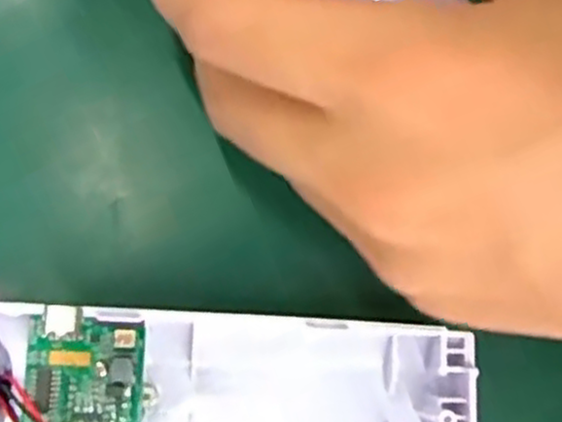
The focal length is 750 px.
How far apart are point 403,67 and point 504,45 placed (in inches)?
0.68

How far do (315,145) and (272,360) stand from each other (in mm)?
65

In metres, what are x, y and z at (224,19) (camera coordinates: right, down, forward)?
(-0.012, -0.039, 0.152)

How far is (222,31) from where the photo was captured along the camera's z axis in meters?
0.152

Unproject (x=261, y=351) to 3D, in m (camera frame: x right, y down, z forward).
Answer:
(-0.005, 0.036, 0.193)

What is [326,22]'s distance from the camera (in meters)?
0.144

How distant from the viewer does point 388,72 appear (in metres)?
0.135

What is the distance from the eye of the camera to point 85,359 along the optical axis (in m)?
0.178

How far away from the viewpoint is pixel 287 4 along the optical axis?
15.0 cm

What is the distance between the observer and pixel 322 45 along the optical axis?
141mm

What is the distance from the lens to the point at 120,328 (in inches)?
6.95

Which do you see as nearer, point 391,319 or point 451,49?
point 451,49

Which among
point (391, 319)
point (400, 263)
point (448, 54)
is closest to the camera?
point (448, 54)

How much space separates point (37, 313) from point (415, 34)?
4.27 inches

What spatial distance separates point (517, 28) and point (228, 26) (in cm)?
5.5

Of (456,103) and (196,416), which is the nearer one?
(456,103)

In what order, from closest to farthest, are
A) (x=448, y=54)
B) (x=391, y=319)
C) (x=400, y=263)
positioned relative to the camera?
(x=448, y=54), (x=400, y=263), (x=391, y=319)

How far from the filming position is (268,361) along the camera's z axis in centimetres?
19.3

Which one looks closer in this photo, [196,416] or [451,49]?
[451,49]

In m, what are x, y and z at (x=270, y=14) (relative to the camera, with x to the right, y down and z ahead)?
(-0.002, -0.040, 0.149)

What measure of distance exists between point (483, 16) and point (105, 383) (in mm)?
117

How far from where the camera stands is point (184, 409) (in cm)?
18.9
